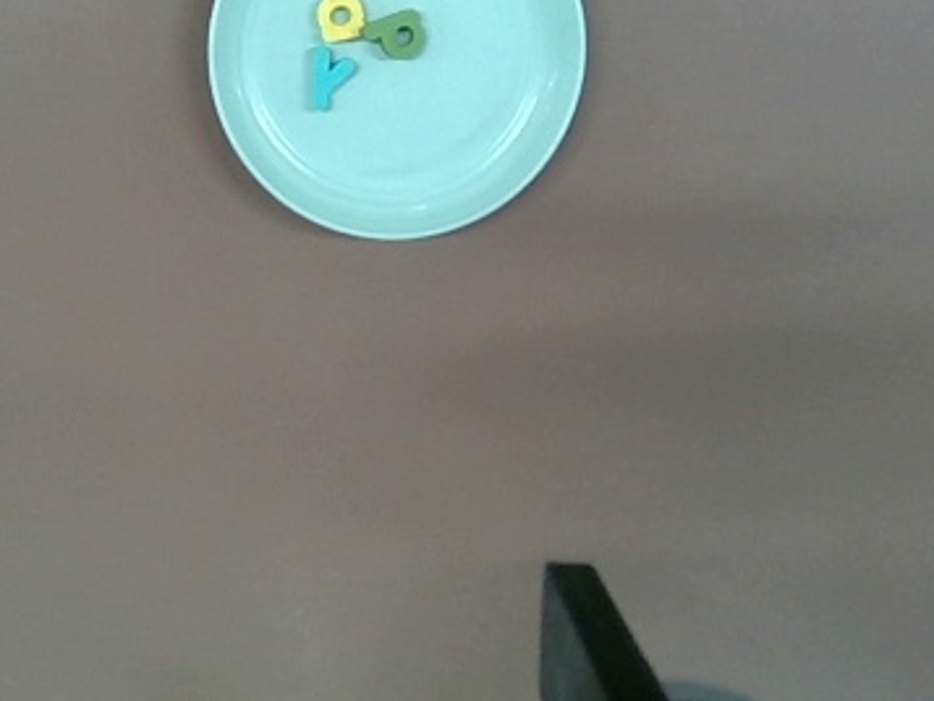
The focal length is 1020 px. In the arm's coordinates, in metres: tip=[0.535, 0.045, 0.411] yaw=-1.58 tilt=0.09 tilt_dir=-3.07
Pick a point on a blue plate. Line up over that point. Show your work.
Blue plate: at (432, 139)
Spot straight below the gripper: (288, 176)
Error right in the image ≈ 0.080 m
Error up in the image ≈ 0.018 m
Image right, in the arm's axes = (cos(yaw), sin(yaw)) = (cos(-1.58), sin(-1.58)) = (-0.009, -1.000)
Image up, in the arm's axes = (-sin(yaw), cos(yaw)) = (1.000, -0.009)
Move = error right * image right + error up * image up = 0.080 * (-0.009, -1.000) + 0.018 * (1.000, -0.009) = (0.017, -0.080) m
Goal = tip + move = (0.535, 0.045) + (0.017, -0.080) = (0.552, -0.035) m
Length of the move = sqrt(0.017^2 + (-0.080)^2) = 0.082 m
Lined up before moving (within 0.02 m)? 0.082 >= 0.02, so no
